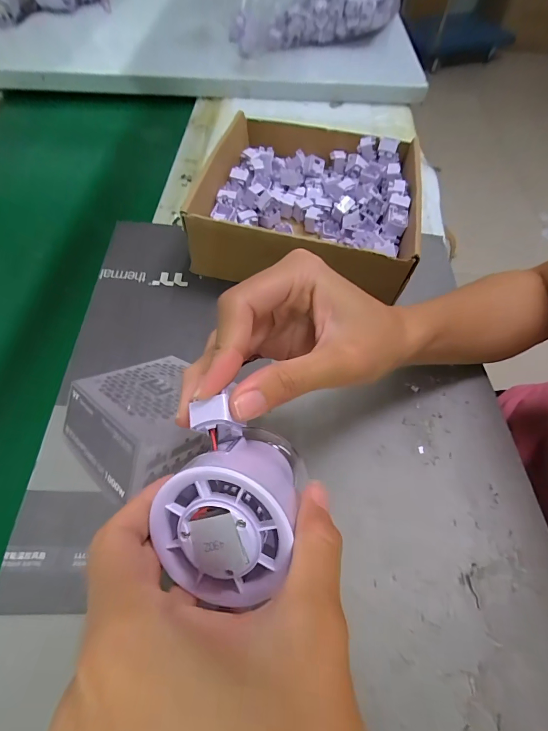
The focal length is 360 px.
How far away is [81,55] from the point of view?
26.91 inches

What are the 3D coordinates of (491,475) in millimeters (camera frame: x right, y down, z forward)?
(165, 83, 272)

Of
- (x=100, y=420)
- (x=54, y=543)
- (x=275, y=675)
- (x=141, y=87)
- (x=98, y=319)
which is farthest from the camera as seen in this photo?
(x=141, y=87)

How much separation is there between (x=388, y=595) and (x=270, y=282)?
0.207 m

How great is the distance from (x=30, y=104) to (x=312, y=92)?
431 millimetres

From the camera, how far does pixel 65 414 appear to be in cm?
27.6

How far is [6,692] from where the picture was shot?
0.194m

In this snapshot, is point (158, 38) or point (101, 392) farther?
point (158, 38)

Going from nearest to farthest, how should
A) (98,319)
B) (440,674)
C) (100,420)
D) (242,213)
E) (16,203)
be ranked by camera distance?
(440,674)
(100,420)
(98,319)
(242,213)
(16,203)

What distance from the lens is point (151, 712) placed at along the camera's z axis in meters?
0.081

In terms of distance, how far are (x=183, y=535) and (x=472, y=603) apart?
7.77 inches

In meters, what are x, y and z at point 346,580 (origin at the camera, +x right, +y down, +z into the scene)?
(0.047, 0.139, 0.231)

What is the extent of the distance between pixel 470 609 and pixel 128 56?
3.144ft

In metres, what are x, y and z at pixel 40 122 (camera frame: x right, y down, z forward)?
(-0.337, -0.352, 0.518)

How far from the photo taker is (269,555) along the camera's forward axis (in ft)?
0.452

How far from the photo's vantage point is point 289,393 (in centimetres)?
16.3

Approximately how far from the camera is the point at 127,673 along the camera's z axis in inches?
3.37

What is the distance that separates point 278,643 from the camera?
0.097 m

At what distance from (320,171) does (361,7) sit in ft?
1.302

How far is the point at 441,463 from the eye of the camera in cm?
27.6

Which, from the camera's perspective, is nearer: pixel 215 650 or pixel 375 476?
pixel 215 650

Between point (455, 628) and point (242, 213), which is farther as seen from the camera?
point (242, 213)
